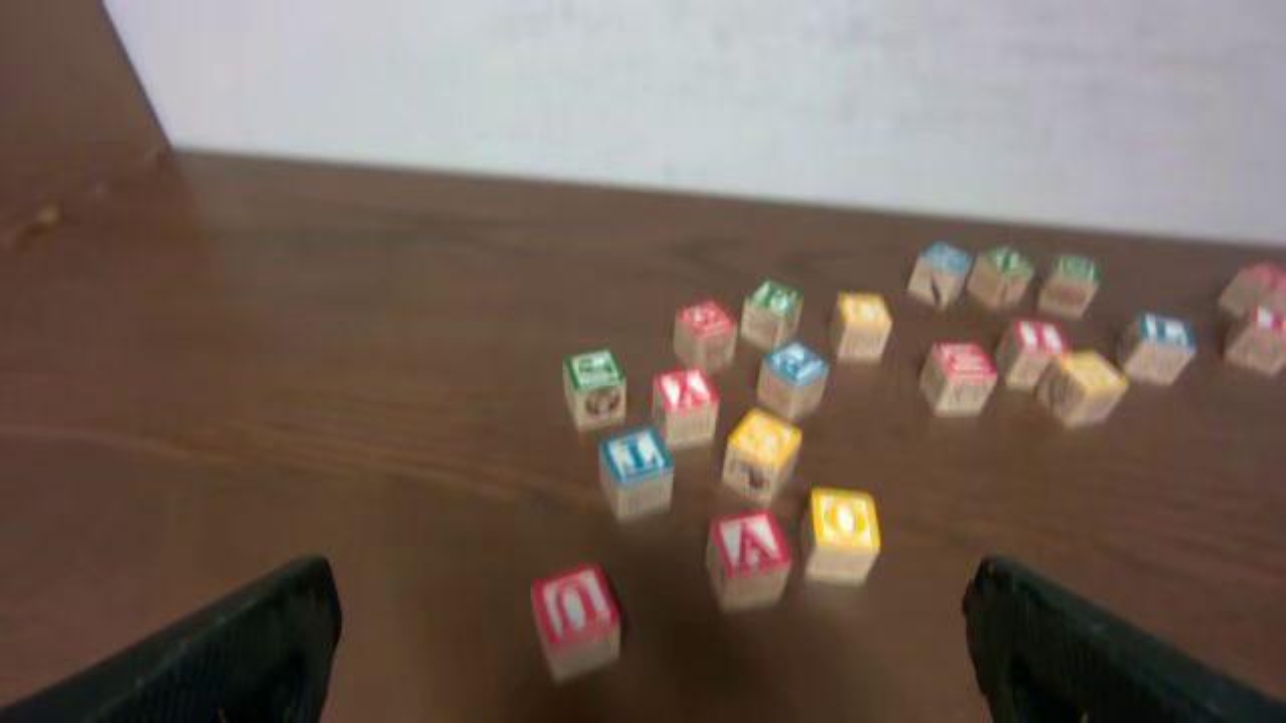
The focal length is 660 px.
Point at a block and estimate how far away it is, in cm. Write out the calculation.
Location: (577, 619)
Edges: (562, 575), (594, 670)
Span in pixels = √((594 − 562)² + (670 − 575)²) = 100 px
Actual span ≈ 4.3 cm
Distance = focal length × actual span / span in pixels = 660 × 4.3 / 100 = 28.4 cm
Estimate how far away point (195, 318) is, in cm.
44.6
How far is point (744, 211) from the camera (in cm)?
57.6
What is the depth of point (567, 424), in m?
0.385
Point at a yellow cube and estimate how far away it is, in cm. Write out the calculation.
Location: (766, 438)
Edges: (741, 493), (779, 418)
Span in pixels = √((779 − 741)² + (493 − 418)²) = 84 px
Actual span ≈ 4.5 cm
Distance = focal length × actual span / span in pixels = 660 × 4.5 / 84 = 35.4 cm
